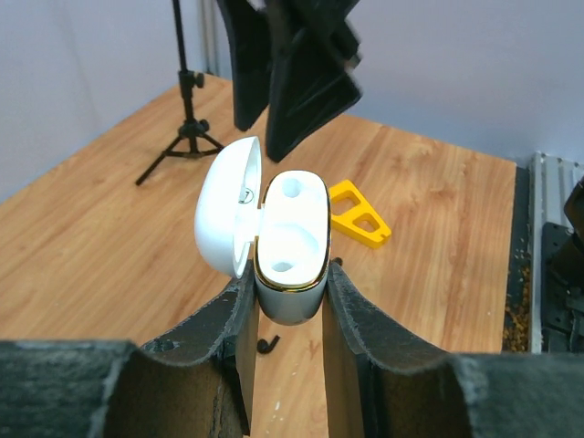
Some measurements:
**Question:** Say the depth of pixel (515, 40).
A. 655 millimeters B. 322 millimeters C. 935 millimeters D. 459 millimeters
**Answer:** A. 655 millimeters

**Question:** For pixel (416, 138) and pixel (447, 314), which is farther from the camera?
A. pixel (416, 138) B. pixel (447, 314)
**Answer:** A. pixel (416, 138)

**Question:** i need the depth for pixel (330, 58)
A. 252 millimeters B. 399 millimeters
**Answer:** A. 252 millimeters

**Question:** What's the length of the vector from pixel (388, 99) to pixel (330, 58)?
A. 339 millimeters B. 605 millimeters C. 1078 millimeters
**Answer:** B. 605 millimeters

